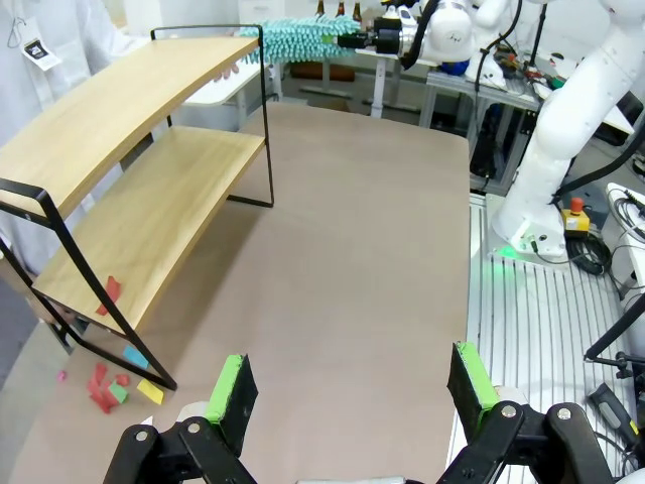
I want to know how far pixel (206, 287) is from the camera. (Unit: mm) 598 mm.
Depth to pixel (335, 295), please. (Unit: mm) 594 mm.
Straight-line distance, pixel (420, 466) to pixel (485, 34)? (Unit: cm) 187.7 cm.
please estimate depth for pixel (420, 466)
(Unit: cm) 41.5 cm.
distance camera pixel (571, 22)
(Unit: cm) 241.9 cm.
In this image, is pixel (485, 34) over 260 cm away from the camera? No.
